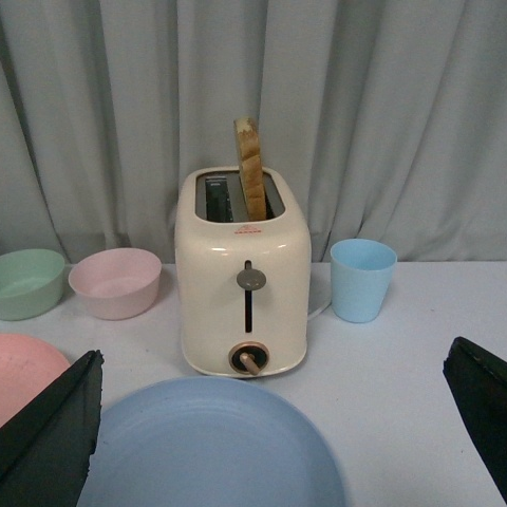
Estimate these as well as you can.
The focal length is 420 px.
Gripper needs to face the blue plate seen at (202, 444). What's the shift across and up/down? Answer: 27 mm to the left; 255 mm down
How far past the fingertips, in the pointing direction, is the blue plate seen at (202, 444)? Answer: 160 mm
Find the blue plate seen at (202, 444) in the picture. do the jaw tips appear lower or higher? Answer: higher
